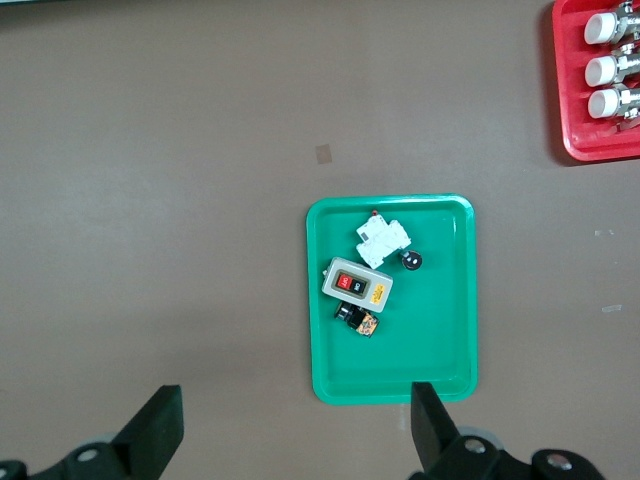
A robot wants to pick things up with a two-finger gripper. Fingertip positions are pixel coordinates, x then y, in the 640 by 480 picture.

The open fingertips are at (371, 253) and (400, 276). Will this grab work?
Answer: No

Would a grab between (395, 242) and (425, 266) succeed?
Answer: Yes

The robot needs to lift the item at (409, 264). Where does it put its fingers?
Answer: [[401, 272], [414, 244]]

